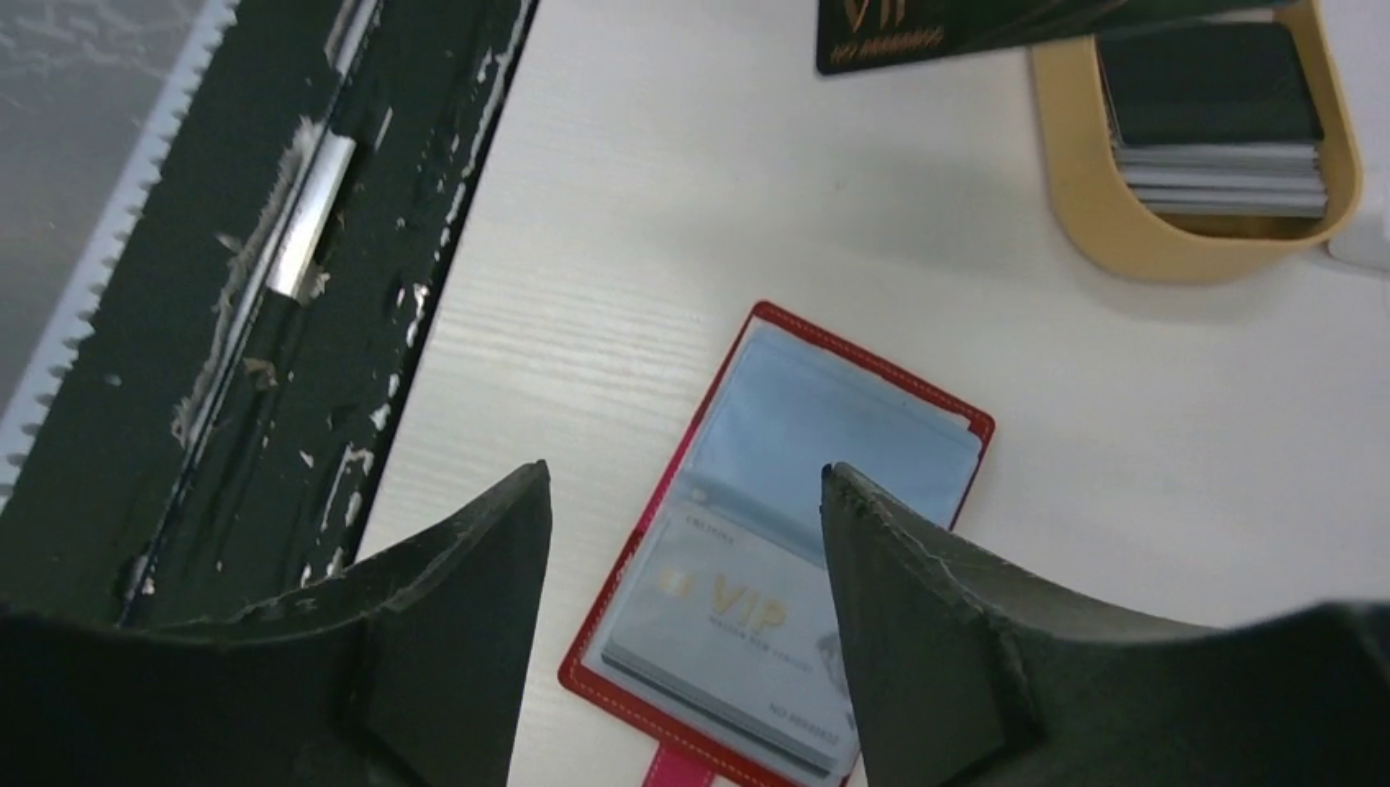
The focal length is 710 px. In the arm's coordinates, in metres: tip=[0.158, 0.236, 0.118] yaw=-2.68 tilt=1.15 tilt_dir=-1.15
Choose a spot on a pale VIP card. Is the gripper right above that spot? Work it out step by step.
Pale VIP card: at (722, 635)
Spot straight below the gripper: (661, 520)
Gap right in the picture: about 0.021 m
Gap up in the picture: about -0.038 m
Picture right, in the arm's axes = (cos(yaw), sin(yaw)) = (cos(-2.68), sin(-2.68)) = (-0.895, -0.445)
Picture up, in the arm's axes = (-sin(yaw), cos(yaw)) = (0.445, -0.895)
Move = gap right * picture right + gap up * picture up = 0.021 * (-0.895, -0.445) + (-0.038) * (0.445, -0.895) = (-0.036, 0.025) m
Goal = tip + move = (0.158, 0.236) + (-0.036, 0.025) = (0.122, 0.261) m
Length of the move = sqrt((-0.036)^2 + 0.025^2) = 0.044 m
Lined up (within 0.02 m)? 0.044 >= 0.02, so no
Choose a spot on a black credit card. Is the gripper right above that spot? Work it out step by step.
Black credit card: at (876, 33)
Spot straight below the gripper: (661, 520)
Gap right in the picture: about 0.038 m
Gap up in the picture: about 0.087 m
Picture right, in the arm's axes = (cos(yaw), sin(yaw)) = (cos(-2.68), sin(-2.68)) = (-0.895, -0.445)
Picture up, in the arm's axes = (-sin(yaw), cos(yaw)) = (0.445, -0.895)
Move = gap right * picture right + gap up * picture up = 0.038 * (-0.895, -0.445) + 0.087 * (0.445, -0.895) = (0.005, -0.095) m
Goal = tip + move = (0.158, 0.236) + (0.005, -0.095) = (0.163, 0.141) m
Length of the move = sqrt(0.005^2 + (-0.095)^2) = 0.095 m
Lined up (within 0.02 m)? 0.095 >= 0.02, so no
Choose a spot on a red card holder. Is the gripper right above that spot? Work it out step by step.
Red card holder: at (687, 750)
Spot straight below the gripper: (661, 520)
Gap right in the picture: about 0.010 m
Gap up in the picture: about -0.075 m
Picture right, in the arm's axes = (cos(yaw), sin(yaw)) = (cos(-2.68), sin(-2.68)) = (-0.895, -0.445)
Picture up, in the arm's axes = (-sin(yaw), cos(yaw)) = (0.445, -0.895)
Move = gap right * picture right + gap up * picture up = 0.010 * (-0.895, -0.445) + (-0.075) * (0.445, -0.895) = (-0.042, 0.063) m
Goal = tip + move = (0.158, 0.236) + (-0.042, 0.063) = (0.116, 0.299) m
Length of the move = sqrt((-0.042)^2 + 0.063^2) = 0.076 m
Lined up (within 0.02 m)? 0.076 >= 0.02, so no
